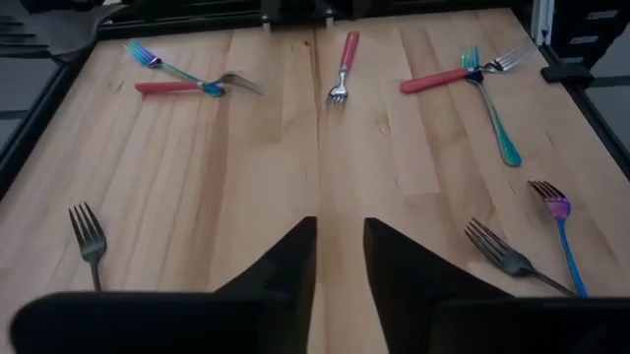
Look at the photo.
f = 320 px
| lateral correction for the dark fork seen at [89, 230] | left |
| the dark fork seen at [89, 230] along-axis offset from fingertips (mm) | 212 |
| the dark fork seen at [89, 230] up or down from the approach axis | down |
